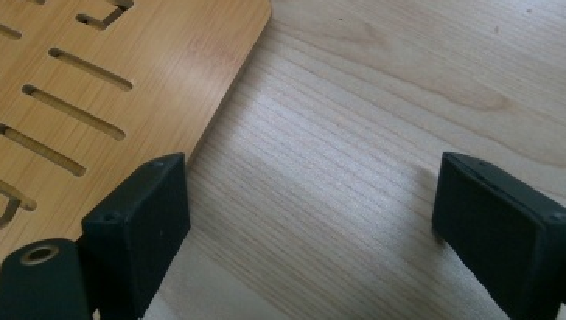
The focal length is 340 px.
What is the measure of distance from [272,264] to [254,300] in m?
0.012

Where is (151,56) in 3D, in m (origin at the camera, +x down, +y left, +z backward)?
(-0.035, 0.045, -0.114)

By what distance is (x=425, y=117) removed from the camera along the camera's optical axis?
11.1cm

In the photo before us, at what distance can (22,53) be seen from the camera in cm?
11.8

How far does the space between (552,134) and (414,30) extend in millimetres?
56

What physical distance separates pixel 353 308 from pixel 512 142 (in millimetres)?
73

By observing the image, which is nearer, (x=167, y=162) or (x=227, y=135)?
(x=167, y=162)

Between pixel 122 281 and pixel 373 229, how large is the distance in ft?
0.233

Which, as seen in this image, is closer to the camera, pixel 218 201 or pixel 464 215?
pixel 464 215

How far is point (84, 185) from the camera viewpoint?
0.105 m

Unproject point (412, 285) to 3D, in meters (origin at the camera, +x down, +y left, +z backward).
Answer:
(0.037, -0.038, -0.099)

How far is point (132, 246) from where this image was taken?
6.1cm

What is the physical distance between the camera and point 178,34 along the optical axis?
0.381 feet

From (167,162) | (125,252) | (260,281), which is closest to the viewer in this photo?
(125,252)

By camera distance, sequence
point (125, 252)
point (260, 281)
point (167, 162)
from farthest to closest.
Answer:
point (260, 281)
point (167, 162)
point (125, 252)

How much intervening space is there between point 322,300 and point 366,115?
0.196ft

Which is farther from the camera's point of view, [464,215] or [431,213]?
[431,213]

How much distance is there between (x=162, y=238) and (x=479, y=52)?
11.7cm

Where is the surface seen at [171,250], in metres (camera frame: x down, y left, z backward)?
(0.021, 0.026, -0.079)

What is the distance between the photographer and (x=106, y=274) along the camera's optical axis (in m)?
0.062

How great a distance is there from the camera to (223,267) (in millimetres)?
104

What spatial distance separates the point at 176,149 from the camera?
0.105 m

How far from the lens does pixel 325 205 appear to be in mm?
106
